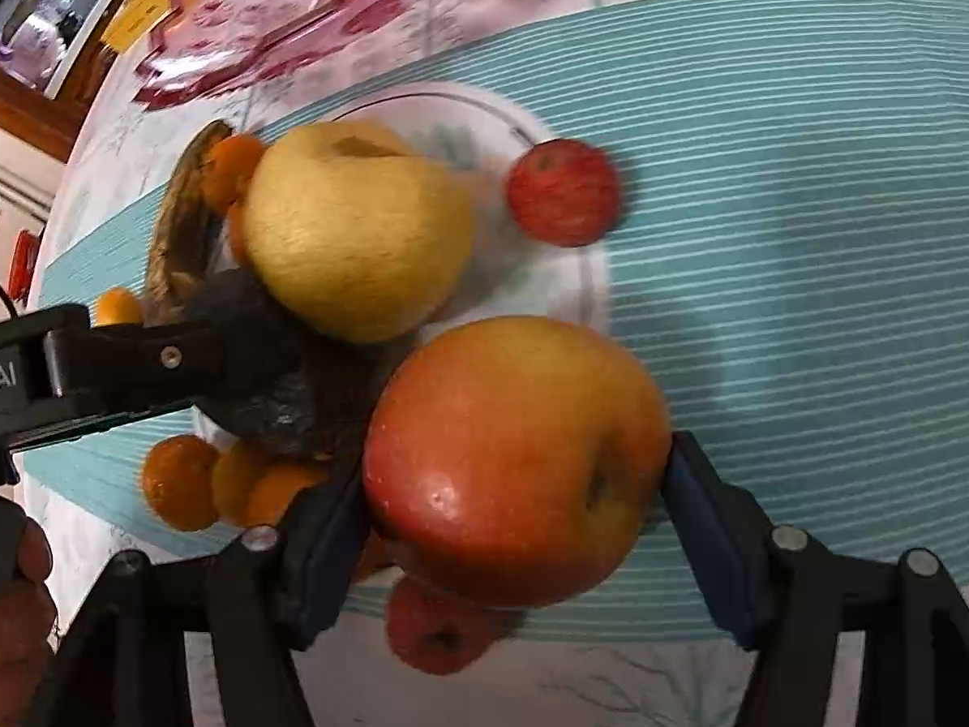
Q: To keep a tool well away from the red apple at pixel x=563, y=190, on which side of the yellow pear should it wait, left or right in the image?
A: Left
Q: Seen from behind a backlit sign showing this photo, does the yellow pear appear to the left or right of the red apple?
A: Right
